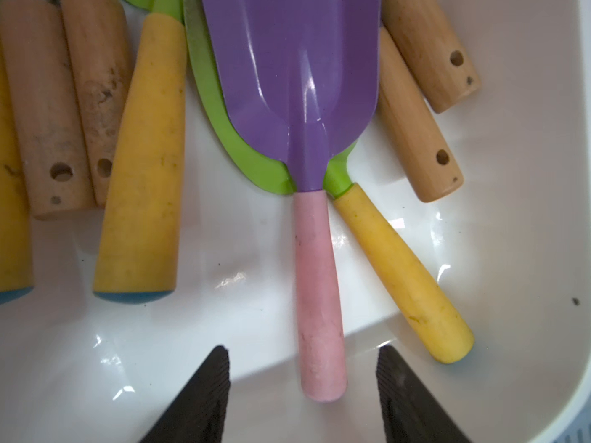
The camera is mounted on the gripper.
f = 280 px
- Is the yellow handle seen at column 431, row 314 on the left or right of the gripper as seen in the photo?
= right
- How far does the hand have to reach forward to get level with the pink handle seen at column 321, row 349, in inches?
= 1.2
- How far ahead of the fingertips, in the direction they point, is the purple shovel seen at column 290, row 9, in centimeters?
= 7.3
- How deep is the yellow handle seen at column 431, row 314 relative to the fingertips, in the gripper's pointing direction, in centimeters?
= 3.9
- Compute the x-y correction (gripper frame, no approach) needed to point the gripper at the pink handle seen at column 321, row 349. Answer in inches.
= 0.4 to the right, 1.3 down
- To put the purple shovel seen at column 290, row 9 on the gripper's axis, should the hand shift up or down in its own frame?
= up
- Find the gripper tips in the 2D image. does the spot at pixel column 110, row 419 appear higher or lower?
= Lower
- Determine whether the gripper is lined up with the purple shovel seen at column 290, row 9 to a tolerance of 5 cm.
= No
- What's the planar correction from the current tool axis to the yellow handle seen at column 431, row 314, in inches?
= 2.5 to the right, 0.8 down
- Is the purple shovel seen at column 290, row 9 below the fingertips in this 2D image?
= No
